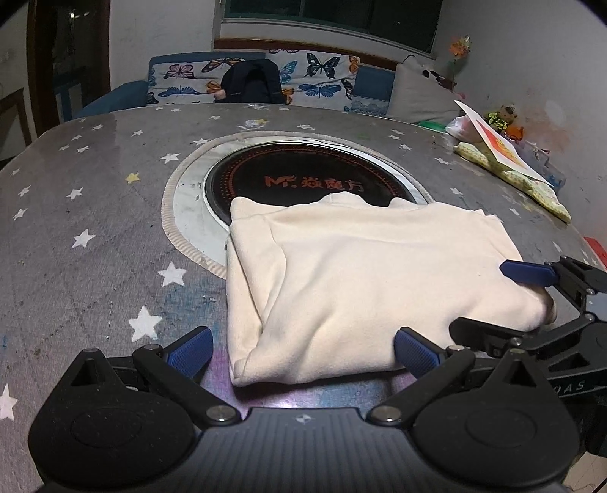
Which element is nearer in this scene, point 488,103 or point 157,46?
point 157,46

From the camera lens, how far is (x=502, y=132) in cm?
142.5

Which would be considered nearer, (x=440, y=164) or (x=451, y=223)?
(x=451, y=223)

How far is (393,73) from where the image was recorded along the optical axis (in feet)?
5.25

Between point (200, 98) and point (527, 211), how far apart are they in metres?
1.66

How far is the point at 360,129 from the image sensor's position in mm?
474

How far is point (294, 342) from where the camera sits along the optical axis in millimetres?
131

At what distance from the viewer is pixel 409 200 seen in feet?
1.04

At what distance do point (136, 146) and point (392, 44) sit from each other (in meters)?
2.63

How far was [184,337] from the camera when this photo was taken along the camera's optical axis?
4.81 inches

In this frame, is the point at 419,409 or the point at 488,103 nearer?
the point at 419,409

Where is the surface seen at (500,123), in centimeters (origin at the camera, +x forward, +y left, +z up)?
(144.2, -138.9, 97.5)

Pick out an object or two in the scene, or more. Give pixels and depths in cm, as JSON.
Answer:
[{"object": "star-patterned round table", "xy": [95, 197], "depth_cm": 23.7}, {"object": "yellow-green cloth", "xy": [512, 178], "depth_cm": 43.9}, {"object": "black hotplate", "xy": [304, 178], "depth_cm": 31.4}, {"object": "black backpack", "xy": [252, 82], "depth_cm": 119.9}, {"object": "printed card", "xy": [497, 144], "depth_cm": 50.6}, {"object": "butterfly-print sofa", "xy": [323, 80], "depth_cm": 149.1}]

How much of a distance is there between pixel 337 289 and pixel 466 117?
2.293 feet

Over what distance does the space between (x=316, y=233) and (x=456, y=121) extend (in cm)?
67.5

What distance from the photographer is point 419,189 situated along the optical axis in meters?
0.34

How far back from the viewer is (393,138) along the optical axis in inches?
18.50

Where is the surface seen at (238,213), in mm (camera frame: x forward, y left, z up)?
(226, 54, 40)
